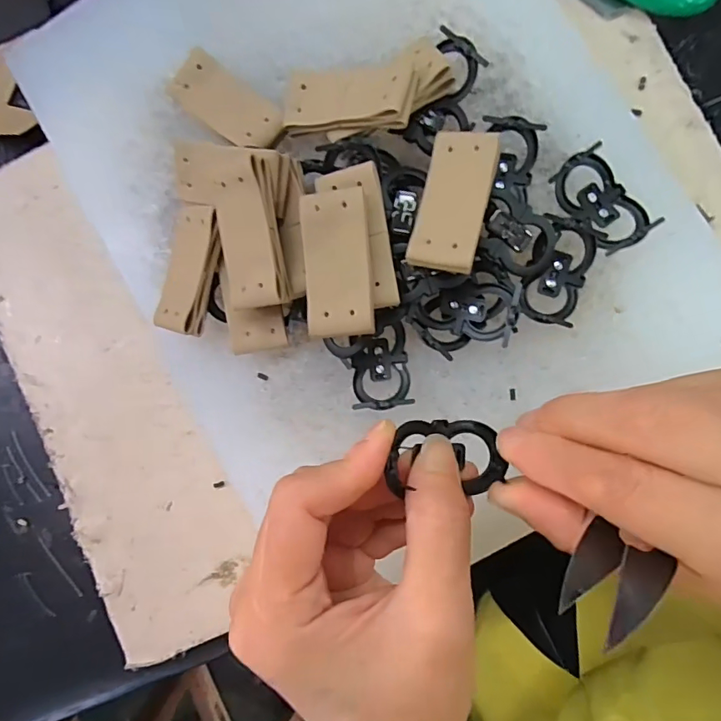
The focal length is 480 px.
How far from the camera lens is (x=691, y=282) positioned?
0.218 meters

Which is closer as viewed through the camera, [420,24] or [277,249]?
[277,249]

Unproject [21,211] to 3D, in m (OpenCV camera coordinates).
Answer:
(-0.203, -0.089, 0.285)

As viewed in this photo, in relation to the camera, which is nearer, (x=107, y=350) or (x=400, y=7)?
(x=400, y=7)

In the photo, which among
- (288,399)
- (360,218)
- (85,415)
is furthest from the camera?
(85,415)

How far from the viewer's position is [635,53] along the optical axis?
0.804ft

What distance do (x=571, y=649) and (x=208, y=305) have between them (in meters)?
0.291

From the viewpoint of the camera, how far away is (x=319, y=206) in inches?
7.85

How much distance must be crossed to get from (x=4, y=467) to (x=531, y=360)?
32.2 cm

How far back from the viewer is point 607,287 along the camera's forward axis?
0.725 feet

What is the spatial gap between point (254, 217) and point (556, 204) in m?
0.140

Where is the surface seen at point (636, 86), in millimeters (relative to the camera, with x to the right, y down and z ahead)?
(141, -140, 244)

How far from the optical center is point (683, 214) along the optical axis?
0.219 metres

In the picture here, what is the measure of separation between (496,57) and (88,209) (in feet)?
0.726

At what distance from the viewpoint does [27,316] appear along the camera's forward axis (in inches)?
11.03

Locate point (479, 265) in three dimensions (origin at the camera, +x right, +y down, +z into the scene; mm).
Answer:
(55, -44, 220)

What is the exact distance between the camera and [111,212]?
0.823 ft

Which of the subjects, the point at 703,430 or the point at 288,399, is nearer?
the point at 703,430

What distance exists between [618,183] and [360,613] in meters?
0.213

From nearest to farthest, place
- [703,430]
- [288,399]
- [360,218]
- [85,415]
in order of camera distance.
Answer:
[703,430], [360,218], [288,399], [85,415]

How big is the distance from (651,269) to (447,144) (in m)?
0.110

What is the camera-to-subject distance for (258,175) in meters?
0.200

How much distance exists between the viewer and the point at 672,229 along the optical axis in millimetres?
220
